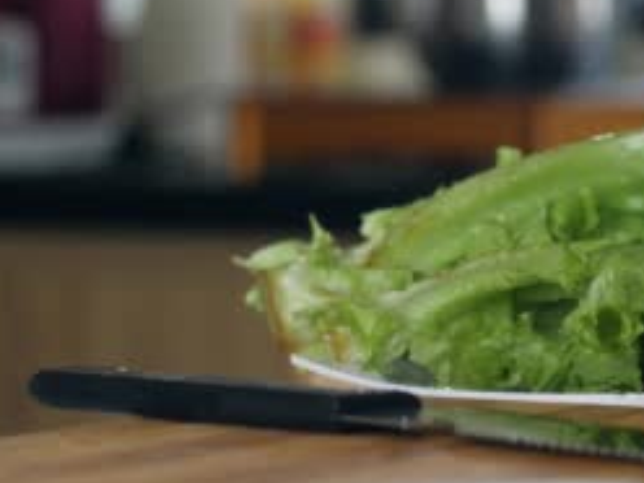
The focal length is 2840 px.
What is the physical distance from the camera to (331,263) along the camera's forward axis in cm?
134

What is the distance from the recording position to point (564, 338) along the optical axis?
47.9 inches

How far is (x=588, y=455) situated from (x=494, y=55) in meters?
2.53

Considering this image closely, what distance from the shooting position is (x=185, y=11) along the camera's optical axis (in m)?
3.76

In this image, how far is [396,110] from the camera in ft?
11.5

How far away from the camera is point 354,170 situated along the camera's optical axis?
127 inches

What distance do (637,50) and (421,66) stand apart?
1.28 feet

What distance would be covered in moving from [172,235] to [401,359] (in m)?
1.67

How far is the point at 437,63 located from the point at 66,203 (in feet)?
2.37

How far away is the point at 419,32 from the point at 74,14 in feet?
1.66

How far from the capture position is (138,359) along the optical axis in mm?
2880

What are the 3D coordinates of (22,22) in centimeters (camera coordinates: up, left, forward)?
(25, 34, 321)

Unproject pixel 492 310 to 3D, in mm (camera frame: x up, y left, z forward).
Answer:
(-30, -74, 1231)

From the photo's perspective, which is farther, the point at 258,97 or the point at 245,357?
the point at 258,97

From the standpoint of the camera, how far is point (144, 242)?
9.66 ft

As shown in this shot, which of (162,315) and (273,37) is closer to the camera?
(162,315)

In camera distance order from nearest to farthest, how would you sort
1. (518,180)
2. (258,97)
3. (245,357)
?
1. (518,180)
2. (245,357)
3. (258,97)

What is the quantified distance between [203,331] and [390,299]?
62.8 inches

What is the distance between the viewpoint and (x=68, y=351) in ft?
9.67

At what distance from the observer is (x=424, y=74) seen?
143 inches

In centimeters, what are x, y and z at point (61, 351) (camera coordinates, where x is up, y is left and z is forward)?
(-11, 27, 295)

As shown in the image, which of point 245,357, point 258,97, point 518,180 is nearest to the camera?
point 518,180
